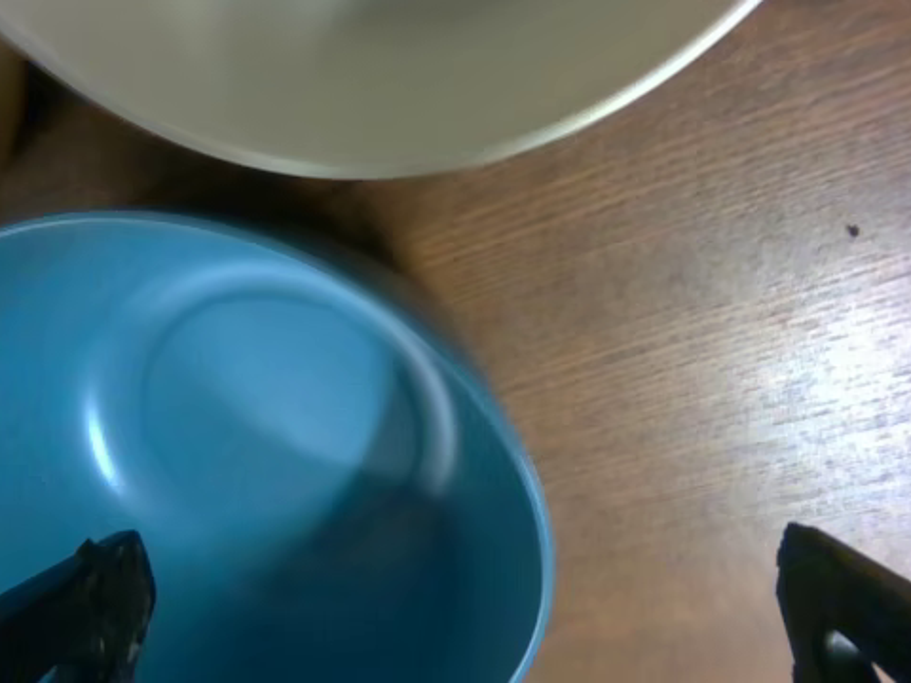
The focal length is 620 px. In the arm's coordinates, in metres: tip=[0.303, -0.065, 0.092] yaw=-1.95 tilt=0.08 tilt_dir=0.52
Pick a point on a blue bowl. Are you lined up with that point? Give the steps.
Blue bowl: at (156, 376)
Spot straight below the gripper: (470, 330)
Offset right in the image ≈ -0.103 m
Offset up in the image ≈ -0.018 m
Image right, in the arm's axes = (cos(yaw), sin(yaw)) = (cos(-1.95), sin(-1.95)) = (-0.370, -0.929)
Image up, in the arm's axes = (-sin(yaw), cos(yaw)) = (0.929, -0.370)
Move = offset right × image right + offset up × image up = -0.103 × (-0.370, -0.929) + (-0.018) × (0.929, -0.370) = (0.021, 0.102) m
Goal = tip + move = (0.303, -0.065) + (0.021, 0.102) = (0.324, 0.037) m
Distance to move = √(0.021² + 0.102²) = 0.104 m
Lined up (within 0.02 m)? 0.104 ≥ 0.02, so no
